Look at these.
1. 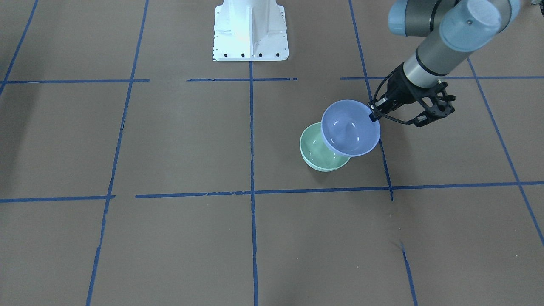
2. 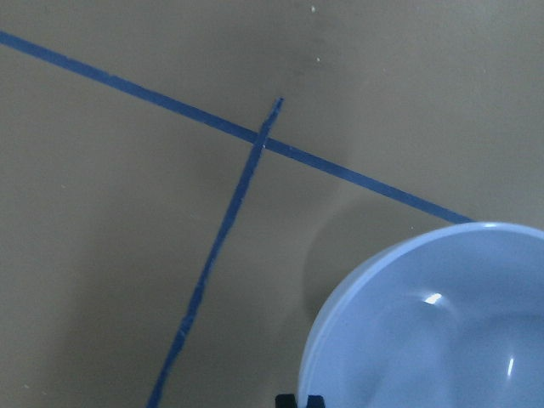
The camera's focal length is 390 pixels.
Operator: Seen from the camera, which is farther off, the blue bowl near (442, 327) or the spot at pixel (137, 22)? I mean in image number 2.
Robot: spot at pixel (137, 22)
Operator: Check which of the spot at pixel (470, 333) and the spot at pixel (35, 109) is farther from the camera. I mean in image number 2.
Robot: spot at pixel (35, 109)
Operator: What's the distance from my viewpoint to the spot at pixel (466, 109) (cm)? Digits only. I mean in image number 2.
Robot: 35.2
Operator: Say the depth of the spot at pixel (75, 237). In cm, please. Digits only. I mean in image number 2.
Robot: 32.9
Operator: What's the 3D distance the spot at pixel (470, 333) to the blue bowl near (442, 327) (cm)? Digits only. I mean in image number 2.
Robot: 1.5
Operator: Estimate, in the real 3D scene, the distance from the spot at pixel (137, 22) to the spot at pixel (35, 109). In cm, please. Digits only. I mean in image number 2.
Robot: 10.8
